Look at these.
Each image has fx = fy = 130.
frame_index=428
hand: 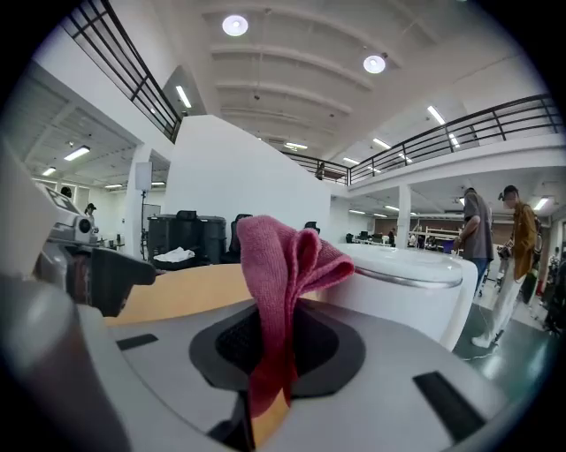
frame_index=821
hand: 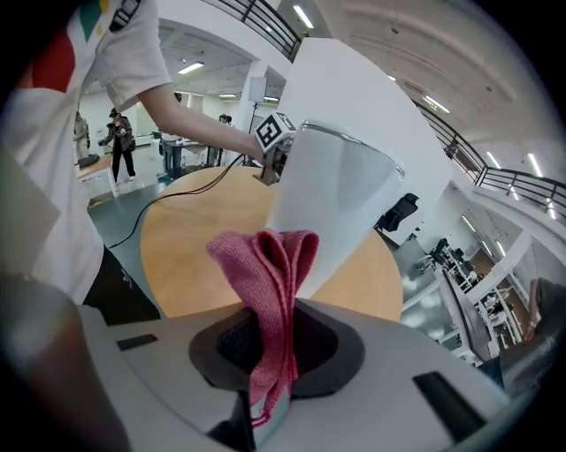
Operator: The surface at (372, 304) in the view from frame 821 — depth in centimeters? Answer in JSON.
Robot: {"estimate_cm": 30}
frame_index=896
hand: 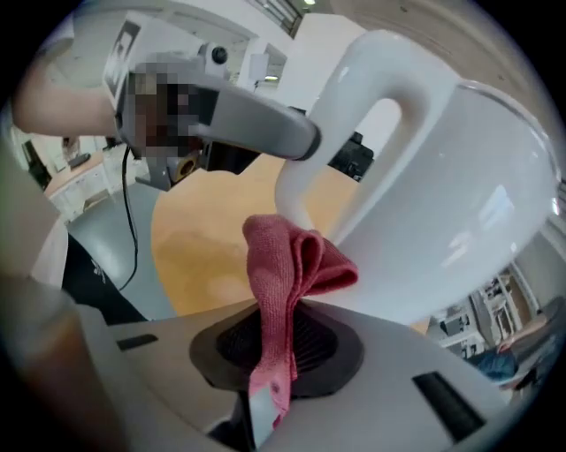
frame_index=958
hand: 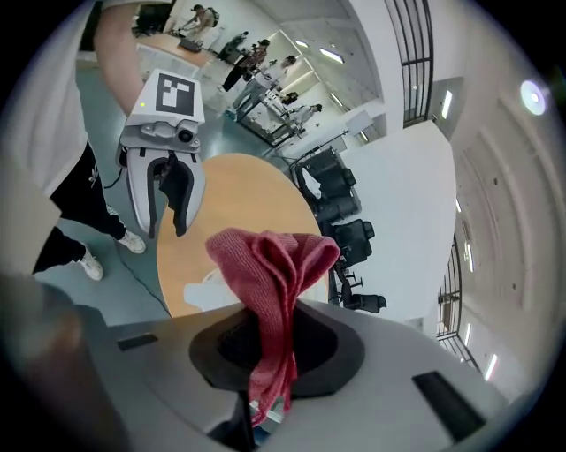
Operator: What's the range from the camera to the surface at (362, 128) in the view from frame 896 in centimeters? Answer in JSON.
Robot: {"estimate_cm": 188}
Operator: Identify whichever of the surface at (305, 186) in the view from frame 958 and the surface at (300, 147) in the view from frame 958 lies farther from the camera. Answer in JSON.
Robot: {"estimate": "surface at (300, 147) in the view from frame 958"}
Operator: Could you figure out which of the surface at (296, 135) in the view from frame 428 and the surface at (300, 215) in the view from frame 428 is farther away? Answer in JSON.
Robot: {"estimate": "surface at (296, 135) in the view from frame 428"}
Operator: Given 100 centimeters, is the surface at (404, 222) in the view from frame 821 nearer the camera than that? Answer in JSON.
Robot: {"estimate": false}
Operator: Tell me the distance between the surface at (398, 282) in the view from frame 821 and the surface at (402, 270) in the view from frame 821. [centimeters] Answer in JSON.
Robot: {"estimate_cm": 251}
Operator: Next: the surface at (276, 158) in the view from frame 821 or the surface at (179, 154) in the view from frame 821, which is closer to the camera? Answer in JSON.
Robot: {"estimate": "surface at (276, 158) in the view from frame 821"}
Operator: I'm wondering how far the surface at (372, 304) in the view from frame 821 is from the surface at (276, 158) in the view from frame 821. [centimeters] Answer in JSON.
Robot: {"estimate_cm": 45}
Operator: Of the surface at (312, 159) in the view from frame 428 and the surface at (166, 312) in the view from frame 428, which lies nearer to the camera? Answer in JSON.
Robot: {"estimate": "surface at (166, 312) in the view from frame 428"}
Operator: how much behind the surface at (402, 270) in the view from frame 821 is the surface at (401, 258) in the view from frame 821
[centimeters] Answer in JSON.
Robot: {"estimate_cm": 31}
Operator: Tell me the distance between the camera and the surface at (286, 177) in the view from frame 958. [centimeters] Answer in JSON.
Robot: {"estimate_cm": 83}
